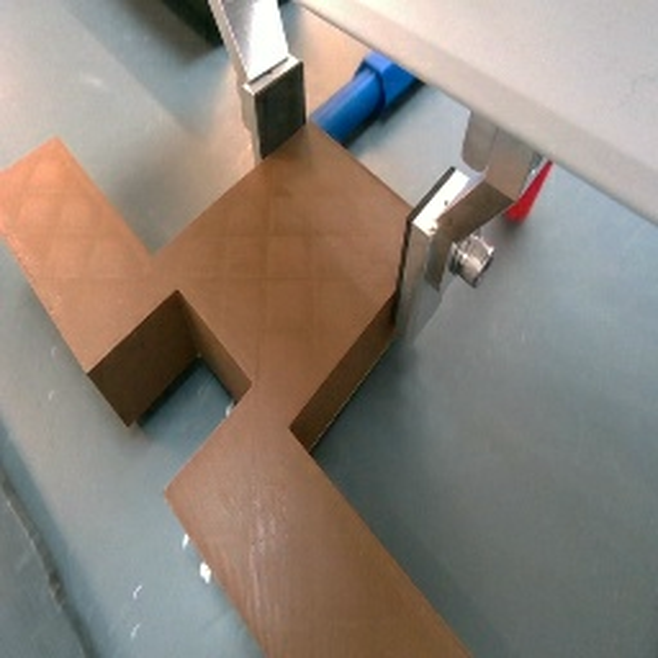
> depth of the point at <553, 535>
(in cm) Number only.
12.9
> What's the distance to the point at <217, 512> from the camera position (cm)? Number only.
10.0
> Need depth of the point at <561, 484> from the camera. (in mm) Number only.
136
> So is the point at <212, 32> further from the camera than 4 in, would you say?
Yes.
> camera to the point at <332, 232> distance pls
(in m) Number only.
0.139
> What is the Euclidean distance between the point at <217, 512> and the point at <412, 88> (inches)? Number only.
7.6
